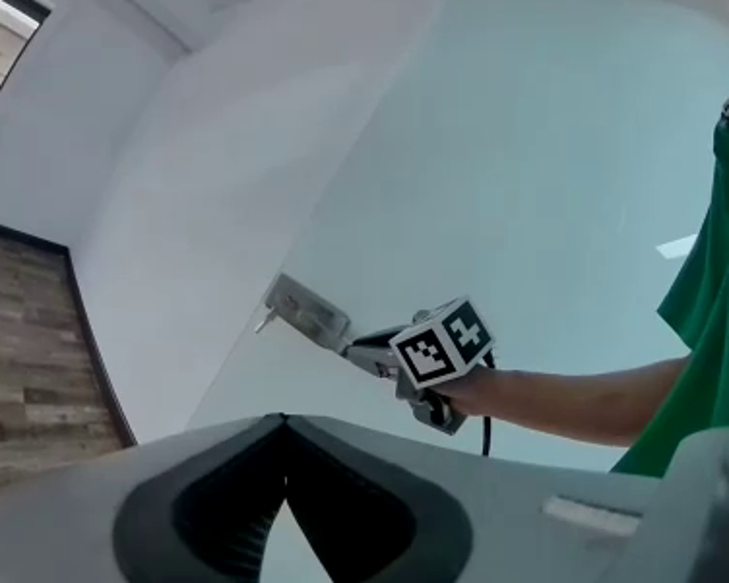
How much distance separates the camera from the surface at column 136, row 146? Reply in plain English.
Along the camera's viewing axis, the surface at column 136, row 146 is 146.9 centimetres out.

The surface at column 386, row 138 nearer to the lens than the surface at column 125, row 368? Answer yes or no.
Yes

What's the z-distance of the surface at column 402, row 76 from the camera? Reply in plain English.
Relative to the camera, the surface at column 402, row 76 sits at a depth of 84.5 centimetres.

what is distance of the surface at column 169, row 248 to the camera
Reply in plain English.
The surface at column 169, row 248 lies at roughly 104.1 centimetres from the camera.

